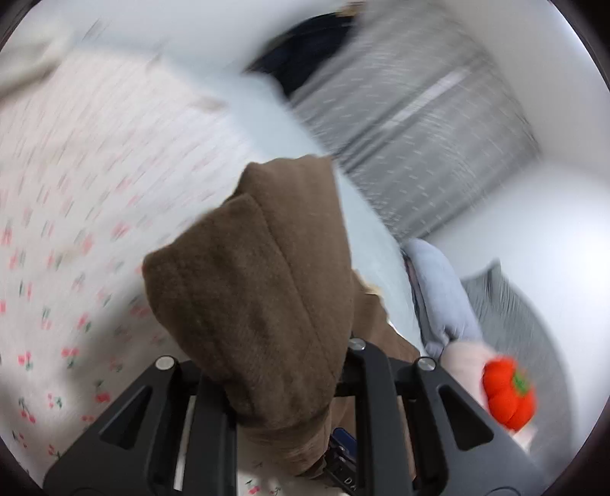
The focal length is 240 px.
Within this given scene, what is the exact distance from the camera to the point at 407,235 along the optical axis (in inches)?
89.83

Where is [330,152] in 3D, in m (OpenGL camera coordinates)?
(0.299, 0.848, -2.010)

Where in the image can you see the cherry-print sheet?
(76, 228)

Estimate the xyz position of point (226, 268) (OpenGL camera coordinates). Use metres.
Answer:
(-0.018, -0.006, -0.058)

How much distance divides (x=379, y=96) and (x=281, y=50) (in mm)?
932

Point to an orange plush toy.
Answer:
(509, 397)

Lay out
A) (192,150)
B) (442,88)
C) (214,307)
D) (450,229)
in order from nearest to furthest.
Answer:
(214,307) → (192,150) → (442,88) → (450,229)

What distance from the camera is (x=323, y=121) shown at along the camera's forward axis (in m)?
1.889

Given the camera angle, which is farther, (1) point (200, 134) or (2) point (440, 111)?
(2) point (440, 111)

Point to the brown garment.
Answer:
(259, 305)

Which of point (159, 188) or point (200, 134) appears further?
point (200, 134)

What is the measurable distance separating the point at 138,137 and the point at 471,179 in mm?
2618

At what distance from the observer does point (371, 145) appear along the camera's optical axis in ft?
6.332

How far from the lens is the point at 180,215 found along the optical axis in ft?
0.760

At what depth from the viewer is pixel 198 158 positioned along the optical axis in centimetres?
31.0

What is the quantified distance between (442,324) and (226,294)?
3.146 feet

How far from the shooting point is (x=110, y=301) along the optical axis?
0.426 feet

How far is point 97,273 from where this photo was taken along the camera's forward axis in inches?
5.14

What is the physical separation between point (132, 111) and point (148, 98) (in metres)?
0.065

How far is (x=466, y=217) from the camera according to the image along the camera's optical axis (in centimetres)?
205.0
